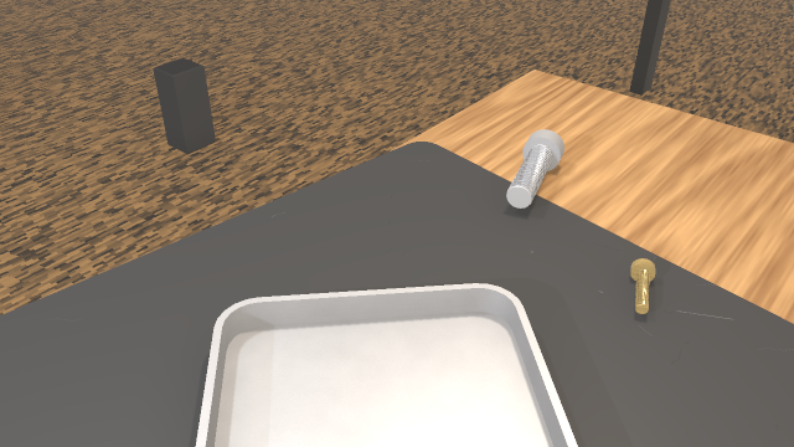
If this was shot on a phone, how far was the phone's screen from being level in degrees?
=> 56 deg
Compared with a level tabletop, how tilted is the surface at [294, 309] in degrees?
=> 90 deg
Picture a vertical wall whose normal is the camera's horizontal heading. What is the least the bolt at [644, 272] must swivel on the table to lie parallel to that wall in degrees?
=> 73 deg
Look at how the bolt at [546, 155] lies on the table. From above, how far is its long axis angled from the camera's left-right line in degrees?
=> 67 deg
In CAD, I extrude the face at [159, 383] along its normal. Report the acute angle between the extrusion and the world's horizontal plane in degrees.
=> 90 deg
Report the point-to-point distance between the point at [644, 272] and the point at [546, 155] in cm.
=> 14.0 centimetres
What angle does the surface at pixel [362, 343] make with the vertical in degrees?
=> 90 deg
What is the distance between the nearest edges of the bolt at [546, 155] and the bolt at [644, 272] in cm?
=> 8.8 centimetres
